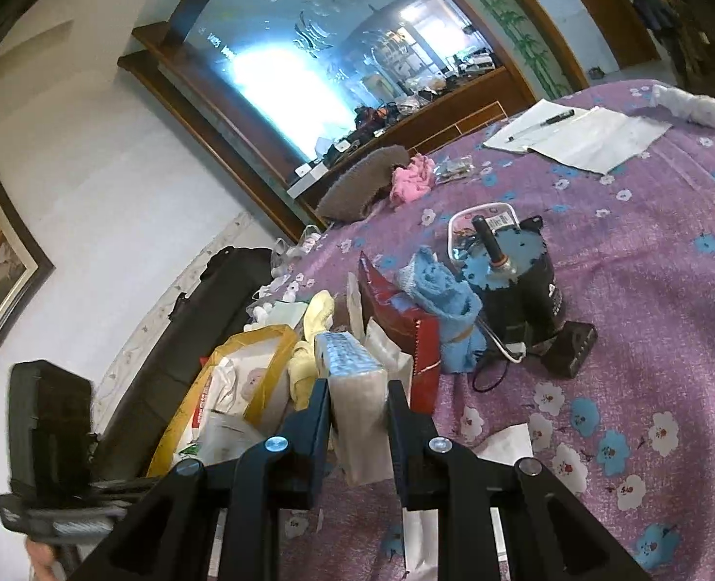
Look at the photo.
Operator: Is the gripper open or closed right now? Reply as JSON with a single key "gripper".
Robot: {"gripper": "open"}
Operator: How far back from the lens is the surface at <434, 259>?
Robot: 17.5 cm.
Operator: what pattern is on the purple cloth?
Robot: It has a floral pattern with white and blue flowers.
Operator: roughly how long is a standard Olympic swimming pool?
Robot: An Olympic swimming pool is 50 metres long.
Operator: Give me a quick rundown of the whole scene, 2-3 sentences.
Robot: A cluttered surface covered with a floral cloth holds cloths, bags, papers and a dark device with a cable. Black gripper fingers reach in from the bottom, around a pale box-shaped item. Behind it are a white wall, a black padded seat or sofa and a wood-framed reflective glass panel.
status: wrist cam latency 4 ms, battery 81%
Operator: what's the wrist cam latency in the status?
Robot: 4 ms
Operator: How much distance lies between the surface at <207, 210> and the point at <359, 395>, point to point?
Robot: 188.7 cm.
